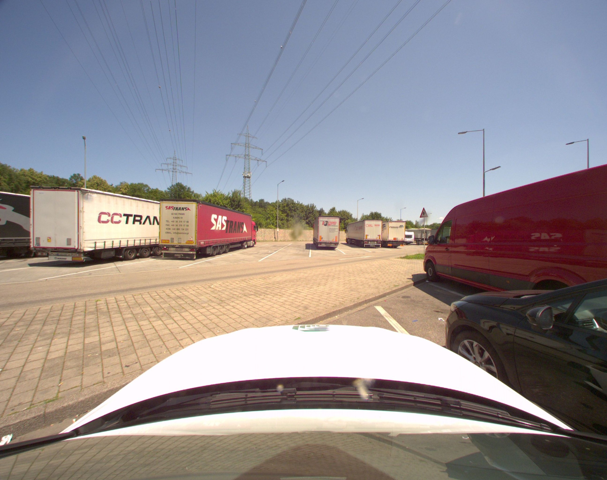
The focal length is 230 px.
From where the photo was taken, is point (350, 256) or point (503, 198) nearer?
point (503, 198)

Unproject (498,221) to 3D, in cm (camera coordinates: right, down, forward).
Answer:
(412, -37, 489)

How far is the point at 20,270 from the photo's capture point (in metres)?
10.8

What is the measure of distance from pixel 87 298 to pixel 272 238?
42635 mm

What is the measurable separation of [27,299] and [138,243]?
1058 centimetres

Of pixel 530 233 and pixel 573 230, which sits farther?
pixel 530 233

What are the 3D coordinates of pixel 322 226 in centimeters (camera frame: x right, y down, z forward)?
(168, -135, 2669)

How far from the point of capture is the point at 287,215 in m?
56.2

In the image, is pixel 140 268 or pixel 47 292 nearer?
pixel 47 292

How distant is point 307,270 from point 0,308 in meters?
8.04

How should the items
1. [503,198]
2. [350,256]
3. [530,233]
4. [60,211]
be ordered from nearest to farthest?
1. [530,233]
2. [503,198]
3. [60,211]
4. [350,256]

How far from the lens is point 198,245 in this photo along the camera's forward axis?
611 inches

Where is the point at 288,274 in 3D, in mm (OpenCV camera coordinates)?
(-740, 1352, 8599)

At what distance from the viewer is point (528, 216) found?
419cm

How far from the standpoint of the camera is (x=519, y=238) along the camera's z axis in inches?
172

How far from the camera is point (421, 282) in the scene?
786 centimetres

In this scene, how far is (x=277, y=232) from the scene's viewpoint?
48176 millimetres

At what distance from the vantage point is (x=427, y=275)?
834cm

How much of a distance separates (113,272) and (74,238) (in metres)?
3.24

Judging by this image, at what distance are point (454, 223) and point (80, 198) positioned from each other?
16.5 meters

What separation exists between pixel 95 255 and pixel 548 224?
18.2 m

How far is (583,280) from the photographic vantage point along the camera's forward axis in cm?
146

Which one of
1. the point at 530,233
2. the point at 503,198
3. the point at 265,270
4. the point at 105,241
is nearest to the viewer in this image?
the point at 530,233
